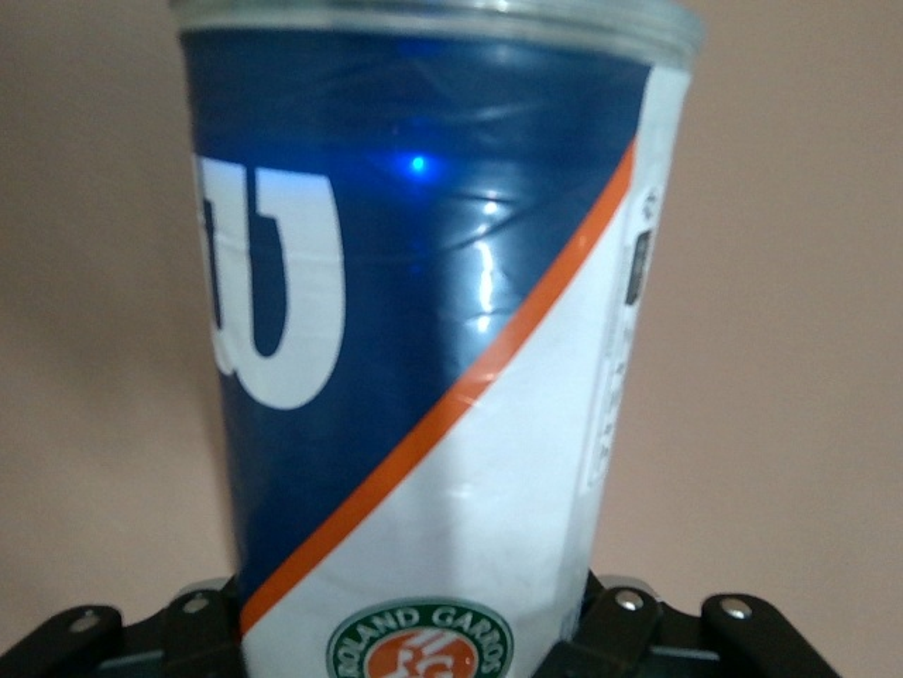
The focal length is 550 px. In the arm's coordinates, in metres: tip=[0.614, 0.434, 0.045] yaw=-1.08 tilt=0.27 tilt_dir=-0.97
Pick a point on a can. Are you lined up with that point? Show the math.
Can: at (422, 353)
Where the gripper would land: (391, 485)
Gap right in the image ≈ -0.015 m (measured parallel to the ground, though from here the point appears right of the landing spot)
Gap up in the image ≈ 0.065 m
Image right, in the arm's axes = (cos(yaw), sin(yaw)) = (cos(-1.08), sin(-1.08)) = (0.471, -0.882)
Image up, in the arm's axes = (-sin(yaw), cos(yaw)) = (0.882, 0.471)
Move = gap right × image right + gap up × image up = -0.015 × (0.471, -0.882) + 0.065 × (0.882, 0.471) = (0.050, 0.044) m
New position = tip + move = (0.614, 0.434) + (0.050, 0.044) = (0.664, 0.478) m
Length of the move = √(0.050² + 0.044²) = 0.067 m
Lined up (within 0.02 m)? 0.067 ≥ 0.02, so no
